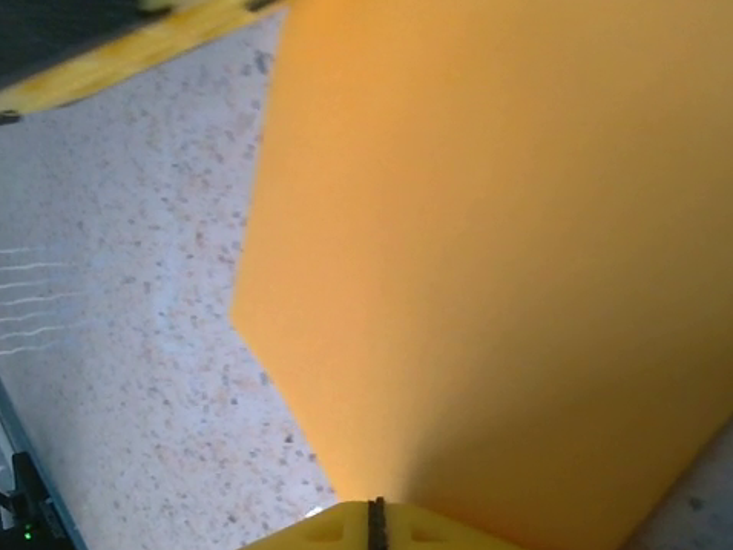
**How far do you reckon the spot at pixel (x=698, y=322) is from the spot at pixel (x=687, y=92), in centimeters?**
Roughly 2.4 cm in a straight line.

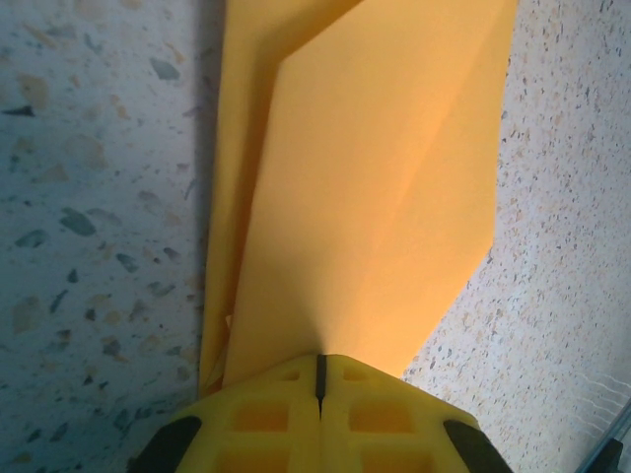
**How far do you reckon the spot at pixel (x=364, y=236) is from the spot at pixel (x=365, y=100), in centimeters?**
Roughly 3.1 cm in a straight line.

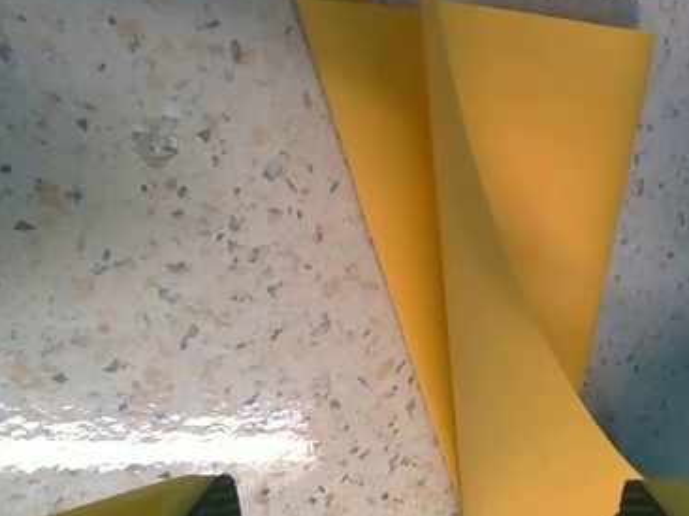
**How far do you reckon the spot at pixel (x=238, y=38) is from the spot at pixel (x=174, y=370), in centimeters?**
Roughly 6.1 cm in a straight line.

